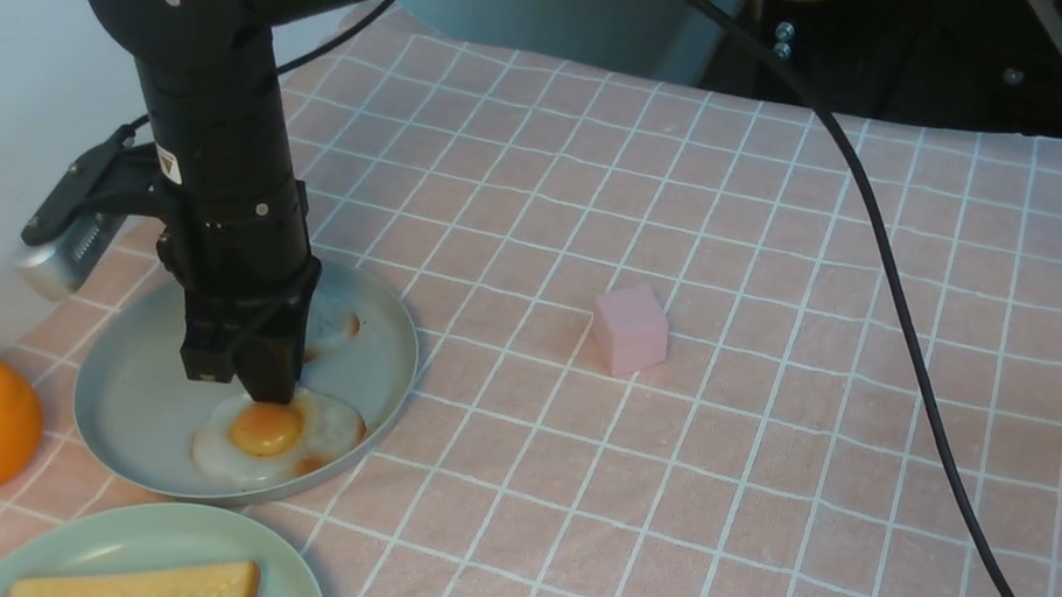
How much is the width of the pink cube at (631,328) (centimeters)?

4.3 centimeters.

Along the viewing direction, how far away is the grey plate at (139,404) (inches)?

24.4 inches.

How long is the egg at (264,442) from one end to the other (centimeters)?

9.6 centimeters.

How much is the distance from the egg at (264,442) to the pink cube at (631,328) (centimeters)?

22.0 centimeters.

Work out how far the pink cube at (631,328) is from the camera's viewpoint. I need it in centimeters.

62.1 centimeters.

